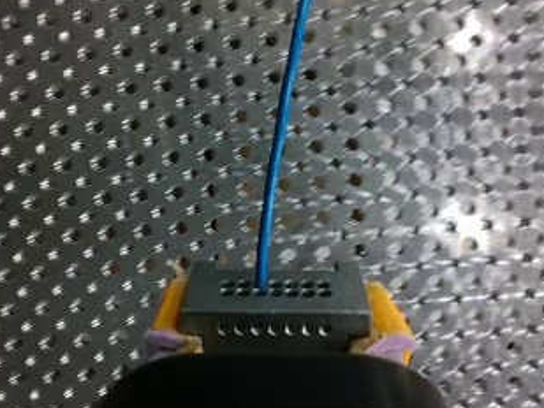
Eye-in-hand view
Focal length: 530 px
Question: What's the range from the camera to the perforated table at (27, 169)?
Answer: 296 millimeters.

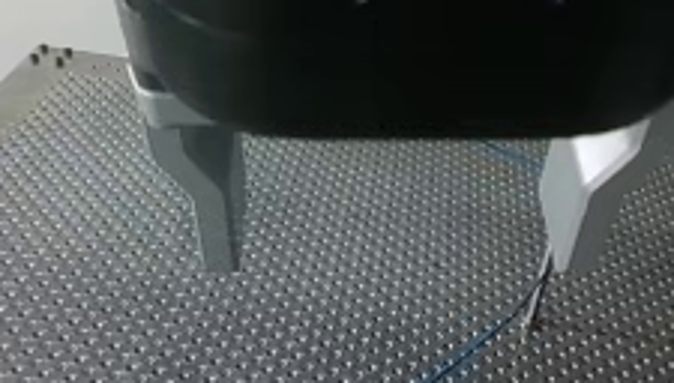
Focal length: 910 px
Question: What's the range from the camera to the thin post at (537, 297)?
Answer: 771 millimeters.

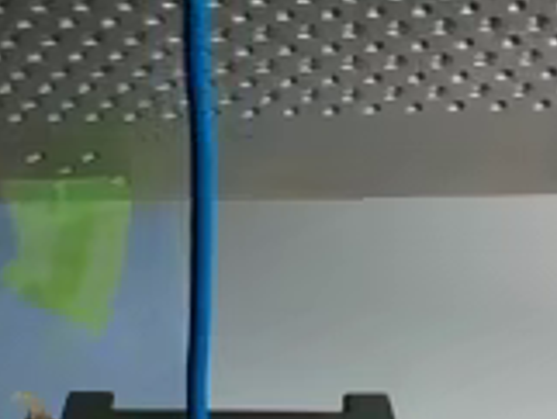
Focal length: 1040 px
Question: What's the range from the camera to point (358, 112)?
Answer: 526 millimeters.

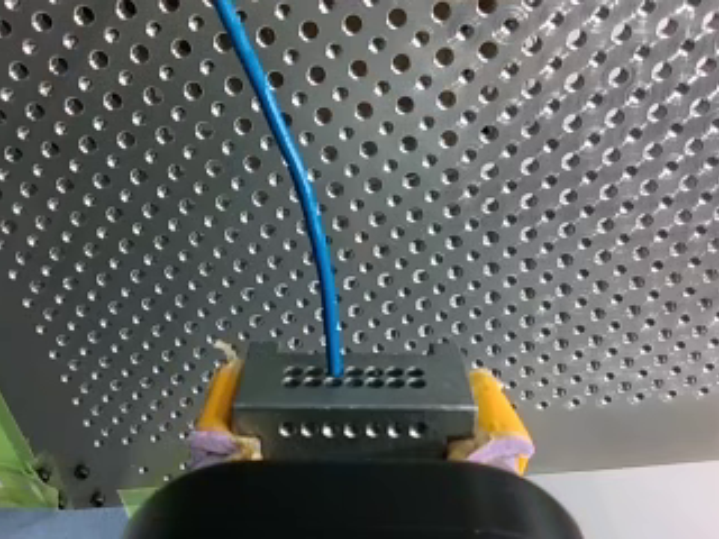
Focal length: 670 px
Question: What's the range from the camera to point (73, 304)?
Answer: 398 millimeters.

